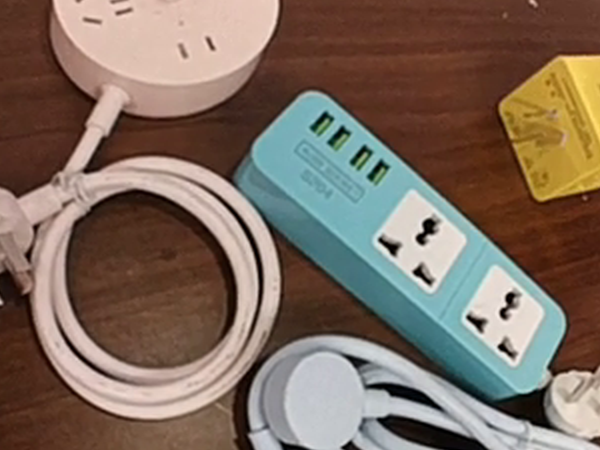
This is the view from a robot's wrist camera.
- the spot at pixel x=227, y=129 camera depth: 30 cm.
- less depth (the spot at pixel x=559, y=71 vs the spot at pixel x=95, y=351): The spot at pixel x=95, y=351.
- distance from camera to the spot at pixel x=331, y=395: 24 cm.
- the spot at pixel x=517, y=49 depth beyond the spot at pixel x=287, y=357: 14 cm.
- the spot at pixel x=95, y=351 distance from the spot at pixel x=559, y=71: 25 cm.
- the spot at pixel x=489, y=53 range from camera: 37 cm.
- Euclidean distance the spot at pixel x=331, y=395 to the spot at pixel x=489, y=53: 23 cm.
